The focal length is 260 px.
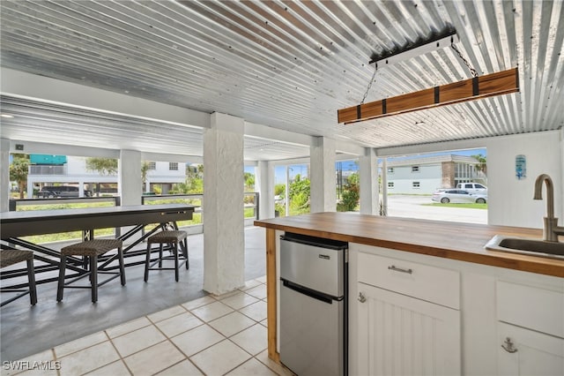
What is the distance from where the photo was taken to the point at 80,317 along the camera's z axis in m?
2.63

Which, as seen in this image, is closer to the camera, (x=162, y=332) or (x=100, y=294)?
(x=162, y=332)

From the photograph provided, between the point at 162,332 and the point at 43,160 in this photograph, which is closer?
the point at 162,332

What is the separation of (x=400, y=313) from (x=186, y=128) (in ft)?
13.1

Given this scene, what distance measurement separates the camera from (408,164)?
7117 mm

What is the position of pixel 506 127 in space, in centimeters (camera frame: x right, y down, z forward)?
(399, -107, 456)

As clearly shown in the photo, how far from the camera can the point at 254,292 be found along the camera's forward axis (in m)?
3.30

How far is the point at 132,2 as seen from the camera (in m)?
1.40

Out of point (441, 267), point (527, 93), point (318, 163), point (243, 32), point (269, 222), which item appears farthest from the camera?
point (318, 163)

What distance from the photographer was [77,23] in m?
1.57

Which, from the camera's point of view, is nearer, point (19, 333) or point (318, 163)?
point (19, 333)

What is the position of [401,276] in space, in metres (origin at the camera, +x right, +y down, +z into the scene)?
(0.62, 0.46, 1.33)

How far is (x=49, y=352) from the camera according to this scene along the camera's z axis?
2078 millimetres

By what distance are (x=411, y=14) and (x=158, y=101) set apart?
2.61 m

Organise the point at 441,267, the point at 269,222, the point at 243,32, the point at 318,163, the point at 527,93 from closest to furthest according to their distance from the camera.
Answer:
1. the point at 441,267
2. the point at 243,32
3. the point at 269,222
4. the point at 527,93
5. the point at 318,163

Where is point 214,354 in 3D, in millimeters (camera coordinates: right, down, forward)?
(-543, 1338, 2062)

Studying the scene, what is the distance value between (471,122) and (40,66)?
5474mm

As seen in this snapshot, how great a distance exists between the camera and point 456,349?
1.16 m

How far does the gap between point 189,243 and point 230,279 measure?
3110 mm

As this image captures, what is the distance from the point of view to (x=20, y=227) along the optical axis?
265 centimetres

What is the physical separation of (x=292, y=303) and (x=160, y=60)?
212cm

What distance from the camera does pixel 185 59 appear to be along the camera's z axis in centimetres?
203

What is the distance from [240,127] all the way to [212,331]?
249cm
